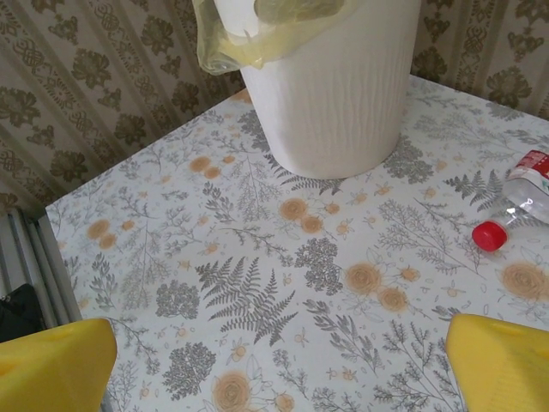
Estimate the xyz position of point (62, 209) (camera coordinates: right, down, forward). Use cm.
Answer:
(-39.4, 0.8, 60.9)

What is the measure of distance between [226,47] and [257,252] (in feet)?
0.846

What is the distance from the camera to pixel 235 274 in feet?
1.457

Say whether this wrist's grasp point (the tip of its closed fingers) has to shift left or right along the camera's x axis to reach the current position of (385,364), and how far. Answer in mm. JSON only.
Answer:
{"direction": "right", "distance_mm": 109}

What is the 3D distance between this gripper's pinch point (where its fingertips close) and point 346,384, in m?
0.288

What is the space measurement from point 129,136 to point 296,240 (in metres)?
0.472

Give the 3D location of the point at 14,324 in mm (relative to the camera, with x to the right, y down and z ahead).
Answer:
(-318, 143, 401)

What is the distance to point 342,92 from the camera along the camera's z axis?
39.1cm

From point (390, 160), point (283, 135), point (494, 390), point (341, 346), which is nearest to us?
point (494, 390)

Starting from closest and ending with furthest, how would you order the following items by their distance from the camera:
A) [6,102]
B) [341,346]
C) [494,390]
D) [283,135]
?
[494,390] < [341,346] < [283,135] < [6,102]

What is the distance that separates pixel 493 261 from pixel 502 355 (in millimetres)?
371

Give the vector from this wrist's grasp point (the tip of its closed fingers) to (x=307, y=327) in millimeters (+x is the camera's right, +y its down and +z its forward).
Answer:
(33, 102, 286)

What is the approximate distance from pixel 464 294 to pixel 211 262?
0.314 meters

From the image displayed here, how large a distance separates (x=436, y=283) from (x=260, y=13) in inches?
13.68

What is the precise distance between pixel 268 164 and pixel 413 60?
0.357m

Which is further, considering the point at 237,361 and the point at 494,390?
the point at 237,361

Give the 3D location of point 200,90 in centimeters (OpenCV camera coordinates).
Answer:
(-17.6, -26.5, 76.8)

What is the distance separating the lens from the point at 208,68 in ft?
1.387

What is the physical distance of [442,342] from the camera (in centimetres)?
34.0

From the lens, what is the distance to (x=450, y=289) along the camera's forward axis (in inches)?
14.67

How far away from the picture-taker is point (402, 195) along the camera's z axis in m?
0.471

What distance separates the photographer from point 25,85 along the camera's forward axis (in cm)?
56.0

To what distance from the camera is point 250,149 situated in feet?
1.989

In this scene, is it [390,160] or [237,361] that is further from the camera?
[390,160]

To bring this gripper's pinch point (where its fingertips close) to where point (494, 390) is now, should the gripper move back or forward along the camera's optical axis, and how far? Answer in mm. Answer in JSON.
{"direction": "back", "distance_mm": 18}

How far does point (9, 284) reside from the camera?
51.9 cm
